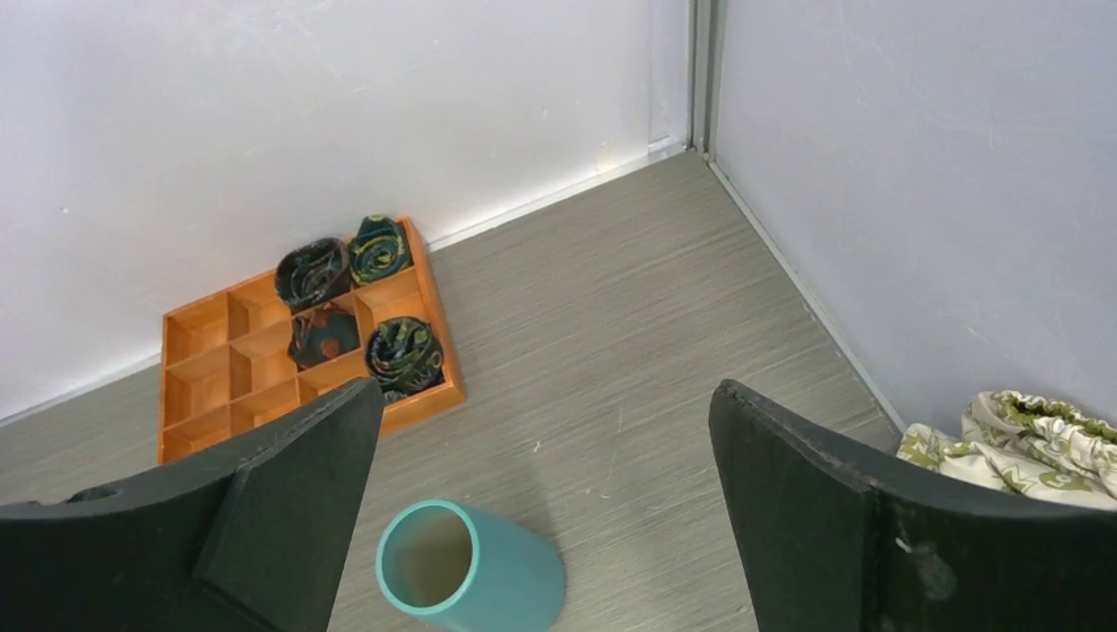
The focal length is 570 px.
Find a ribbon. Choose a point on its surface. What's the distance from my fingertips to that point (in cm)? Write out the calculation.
Where the fingertips would meet: at (540, 392), depth ≈ 14.9 cm
Ribbon: at (378, 250), depth ≈ 70.3 cm
Forward = object depth − fingertip depth = 70.3 − 14.9 = 55.4 cm
Right of the fingertips ≈ -21.0 cm
Down from the fingertips ≈ -10.7 cm
Total distance = √(forward² + right² + down²) = √(55.4² + (-21.0)² + (-10.7)²) = 60.2 cm
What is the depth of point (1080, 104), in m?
0.301
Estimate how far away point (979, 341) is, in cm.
43.4
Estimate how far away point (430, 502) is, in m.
0.373
